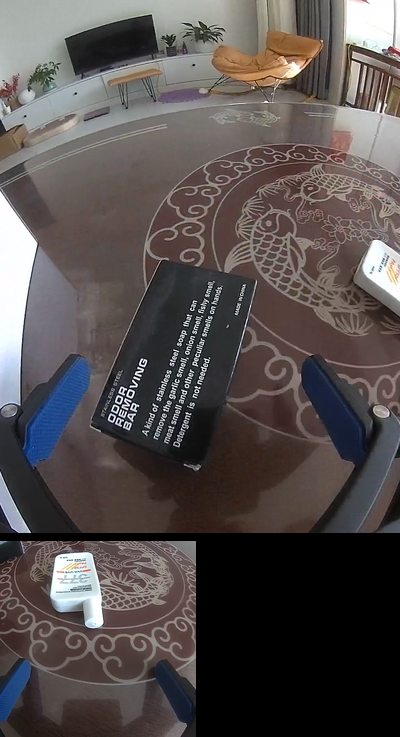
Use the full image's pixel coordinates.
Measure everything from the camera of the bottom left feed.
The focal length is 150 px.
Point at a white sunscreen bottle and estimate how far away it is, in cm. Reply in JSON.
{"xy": [76, 582], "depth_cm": 13.7}
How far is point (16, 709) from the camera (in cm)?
8.8
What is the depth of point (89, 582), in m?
0.14
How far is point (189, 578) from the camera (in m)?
0.18
